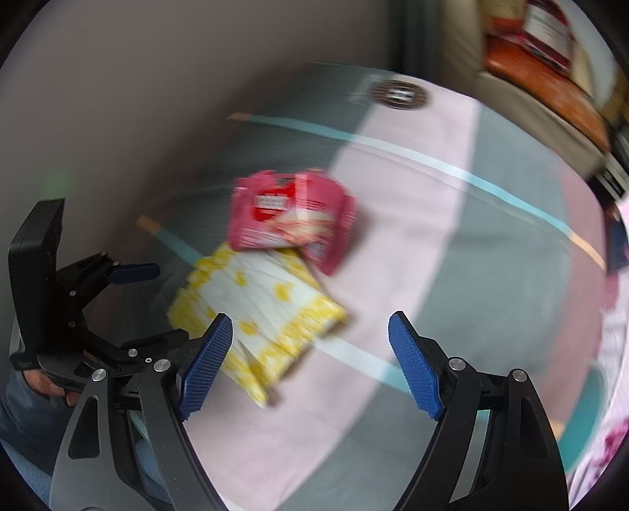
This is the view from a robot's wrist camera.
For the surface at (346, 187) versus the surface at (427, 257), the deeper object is the surface at (346, 187).
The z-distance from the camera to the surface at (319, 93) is 30.4cm.
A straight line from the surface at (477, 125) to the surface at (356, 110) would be 16.5cm long.
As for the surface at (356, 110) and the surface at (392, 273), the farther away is the surface at (356, 110).
